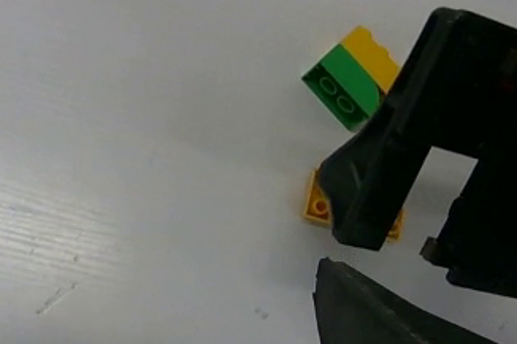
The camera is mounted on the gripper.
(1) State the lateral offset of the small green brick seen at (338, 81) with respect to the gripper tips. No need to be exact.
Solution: right 11 cm
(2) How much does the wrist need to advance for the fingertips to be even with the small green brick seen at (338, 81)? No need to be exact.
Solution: roughly 22 cm
